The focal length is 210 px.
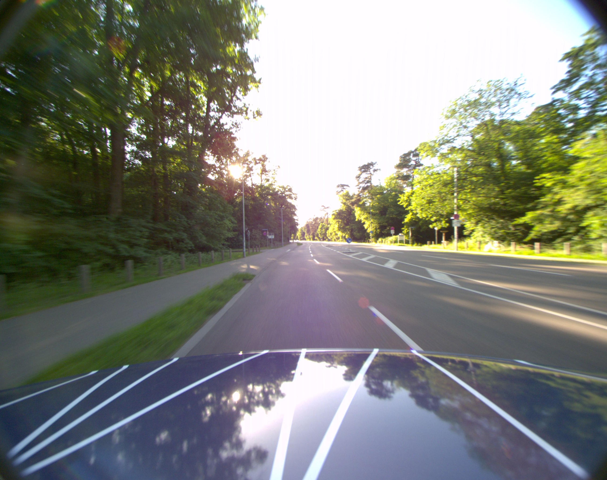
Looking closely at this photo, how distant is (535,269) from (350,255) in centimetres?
1263

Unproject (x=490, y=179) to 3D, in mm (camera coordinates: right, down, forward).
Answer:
(18390, -6258, 21152)

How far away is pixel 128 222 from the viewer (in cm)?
1111

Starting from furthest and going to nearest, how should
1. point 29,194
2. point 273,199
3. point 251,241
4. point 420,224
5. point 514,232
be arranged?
point 273,199, point 251,241, point 420,224, point 514,232, point 29,194

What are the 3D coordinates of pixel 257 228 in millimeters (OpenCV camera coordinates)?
(-9483, -2782, 42430)

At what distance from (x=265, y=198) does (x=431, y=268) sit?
42.0 m

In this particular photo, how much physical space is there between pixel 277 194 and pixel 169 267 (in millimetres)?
39332

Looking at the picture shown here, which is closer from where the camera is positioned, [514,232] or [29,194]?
[29,194]

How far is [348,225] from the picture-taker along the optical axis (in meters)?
77.6

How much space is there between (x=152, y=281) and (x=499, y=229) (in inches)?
1157

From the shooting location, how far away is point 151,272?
1021cm

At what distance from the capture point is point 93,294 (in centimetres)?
666

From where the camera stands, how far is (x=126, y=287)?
7591 mm

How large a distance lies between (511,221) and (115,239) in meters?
31.1

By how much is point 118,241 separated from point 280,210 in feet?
139

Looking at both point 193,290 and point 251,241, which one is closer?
point 193,290

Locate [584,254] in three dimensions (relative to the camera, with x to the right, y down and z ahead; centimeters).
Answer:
(1751, 76, 1336)

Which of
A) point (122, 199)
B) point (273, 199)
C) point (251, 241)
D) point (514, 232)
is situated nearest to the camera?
point (122, 199)

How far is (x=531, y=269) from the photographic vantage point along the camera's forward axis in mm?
9294

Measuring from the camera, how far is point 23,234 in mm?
6591

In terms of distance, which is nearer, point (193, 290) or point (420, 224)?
point (193, 290)

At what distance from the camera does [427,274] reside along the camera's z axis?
9276mm

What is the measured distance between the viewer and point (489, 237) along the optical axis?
867 inches
